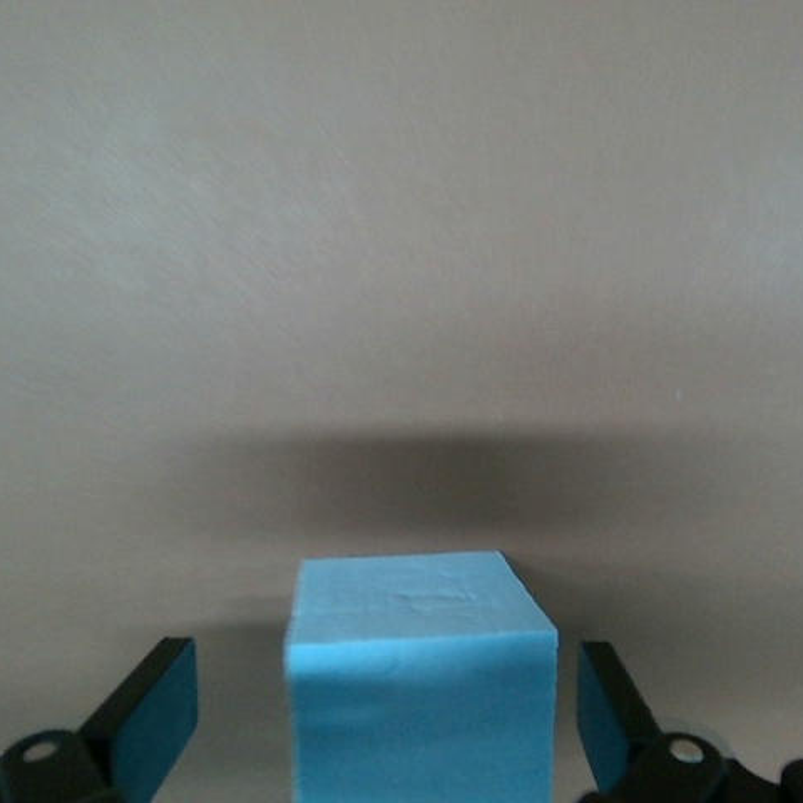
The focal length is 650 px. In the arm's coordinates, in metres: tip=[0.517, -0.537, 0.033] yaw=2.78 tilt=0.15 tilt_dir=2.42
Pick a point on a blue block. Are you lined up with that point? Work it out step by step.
Blue block: pixel (419, 656)
Going straight down, the gripper lands at: (389, 653)
Offset right in the picture ≈ 0.004 m
Offset up in the picture ≈ 0.014 m
Picture right, in the arm's axes = (cos(yaw), sin(yaw)) = (cos(2.78), sin(2.78)) = (-0.935, 0.354)
Picture up, in the arm's axes = (-sin(yaw), cos(yaw)) = (-0.354, -0.935)
Move = offset right · picture right + offset up · picture up = 0.004 · (-0.935, 0.354) + 0.014 · (-0.354, -0.935) = (-0.009, -0.012) m
Target = tip + move = (0.517, -0.537) + (-0.009, -0.012) = (0.508, -0.549) m
Distance to move = √((-0.009)² + (-0.012)²) = 0.015 m
Lined up (within 0.02 m)? 0.015 < 0.02, so yes
